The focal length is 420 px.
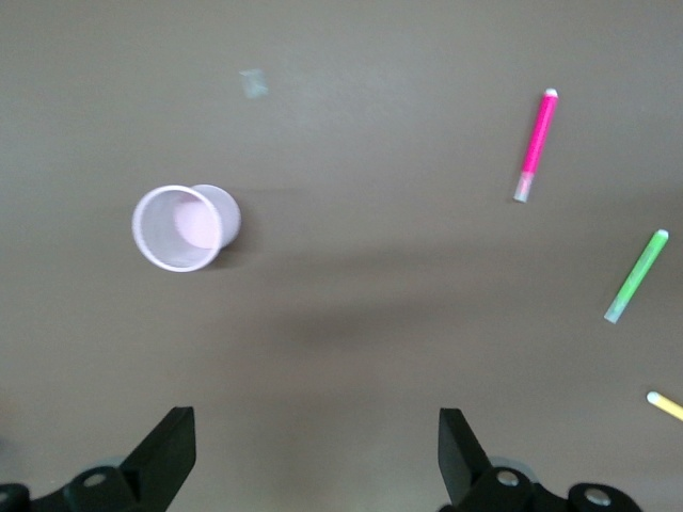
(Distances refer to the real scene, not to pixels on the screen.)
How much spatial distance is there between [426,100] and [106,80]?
0.366 meters

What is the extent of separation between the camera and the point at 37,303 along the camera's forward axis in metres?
0.533

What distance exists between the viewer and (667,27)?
0.458 meters

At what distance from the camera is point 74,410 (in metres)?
0.574

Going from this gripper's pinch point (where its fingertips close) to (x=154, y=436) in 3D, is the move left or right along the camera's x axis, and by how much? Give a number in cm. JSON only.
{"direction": "left", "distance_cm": 4.8}

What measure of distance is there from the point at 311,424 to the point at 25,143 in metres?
0.505

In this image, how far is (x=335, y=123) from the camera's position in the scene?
1.575 ft

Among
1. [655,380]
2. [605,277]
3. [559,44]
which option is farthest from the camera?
[655,380]

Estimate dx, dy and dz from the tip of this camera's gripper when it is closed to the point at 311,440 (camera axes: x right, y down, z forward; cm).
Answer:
(-3.8, 19.5, 42.6)

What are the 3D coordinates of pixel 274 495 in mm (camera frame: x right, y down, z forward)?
(-105, 352, 615)

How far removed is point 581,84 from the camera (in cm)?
47.3

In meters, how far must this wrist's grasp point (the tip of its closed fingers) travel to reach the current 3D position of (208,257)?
0.298

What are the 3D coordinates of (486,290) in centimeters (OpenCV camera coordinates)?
(18.3, 3.9, 53.5)

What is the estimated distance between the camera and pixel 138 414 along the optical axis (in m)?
0.577

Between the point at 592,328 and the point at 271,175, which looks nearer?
the point at 271,175

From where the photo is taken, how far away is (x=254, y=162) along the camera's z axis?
0.491 m

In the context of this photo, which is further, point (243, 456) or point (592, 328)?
point (243, 456)

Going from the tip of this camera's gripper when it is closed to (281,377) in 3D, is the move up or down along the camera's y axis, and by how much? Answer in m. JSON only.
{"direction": "down", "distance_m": 0.097}

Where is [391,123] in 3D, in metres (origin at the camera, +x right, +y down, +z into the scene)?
(0.054, -0.160, 0.480)

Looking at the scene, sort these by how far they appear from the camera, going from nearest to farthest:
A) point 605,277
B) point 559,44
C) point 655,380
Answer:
point 559,44, point 605,277, point 655,380

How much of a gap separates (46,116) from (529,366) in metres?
0.681

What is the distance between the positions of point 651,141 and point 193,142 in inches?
21.42

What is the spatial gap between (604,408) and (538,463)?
124 millimetres

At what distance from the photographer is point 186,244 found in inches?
19.58

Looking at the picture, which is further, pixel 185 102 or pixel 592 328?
pixel 592 328

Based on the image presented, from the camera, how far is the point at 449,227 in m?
0.513

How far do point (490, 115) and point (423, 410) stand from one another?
1.301 ft
